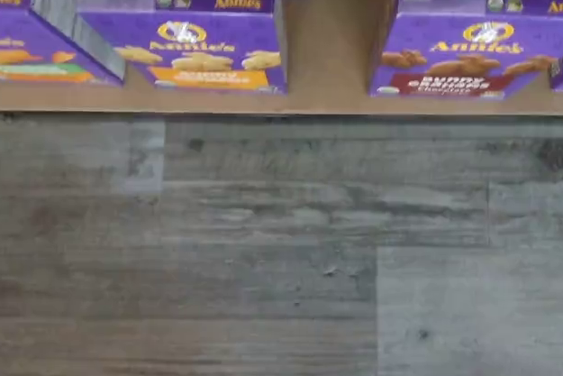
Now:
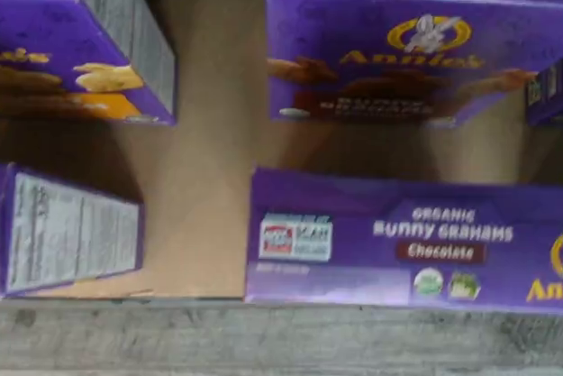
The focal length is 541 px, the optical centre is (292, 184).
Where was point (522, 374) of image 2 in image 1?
[556, 186]
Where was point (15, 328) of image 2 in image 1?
[189, 152]
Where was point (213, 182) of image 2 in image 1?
[334, 35]
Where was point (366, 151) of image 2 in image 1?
hidden
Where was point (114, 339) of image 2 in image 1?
[258, 160]
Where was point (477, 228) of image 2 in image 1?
out of view
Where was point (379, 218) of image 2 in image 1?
out of view
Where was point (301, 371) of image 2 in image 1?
[390, 183]
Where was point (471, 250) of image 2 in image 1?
out of view
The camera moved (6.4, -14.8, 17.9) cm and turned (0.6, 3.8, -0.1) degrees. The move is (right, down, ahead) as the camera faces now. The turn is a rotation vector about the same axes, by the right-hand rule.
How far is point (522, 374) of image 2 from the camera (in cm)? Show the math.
In image 1: (556, 186)
Lens distortion: small
Corrected for the turn = (556, 186) rotated by (-0.6, -3.8, 0.1) degrees = (513, 192)
Disparity in y = 192 - 374 = -182 px
Pixels from centre = 192 - 184 = 8 px
Depth = (focal length · move down - pixels from centre · move ahead) / disparity = (541 · (-14.8) - 8 · 17.9) / (-182) = (-8006.8 - 143.2) / (-182) = -8150 / (-182) = 44.8 cm
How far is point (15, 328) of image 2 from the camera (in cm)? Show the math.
In image 1: (189, 152)
Lens distortion: small
Corrected for the turn = (189, 152) rotated by (-0.6, -3.8, 0.1) degrees = (151, 157)
Disparity in y = 157 - 328 = -171 px
Pixels from centre = 157 - 184 = -27 px
Depth = (focal length · move down - pixels from centre · move ahead) / disparity = (541 · (-14.8) - (-27) · 17.9) / (-171) = (-8006.8 - (-483.3)) / (-171) = -7523.5 / (-171) = 44.0 cm
